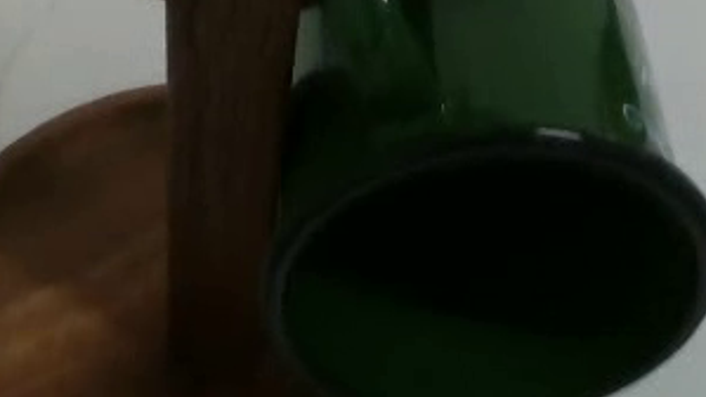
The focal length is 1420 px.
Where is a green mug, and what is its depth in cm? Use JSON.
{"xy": [497, 246], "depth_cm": 32.9}
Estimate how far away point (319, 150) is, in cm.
26.7
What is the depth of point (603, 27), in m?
0.283
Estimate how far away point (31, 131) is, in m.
0.387
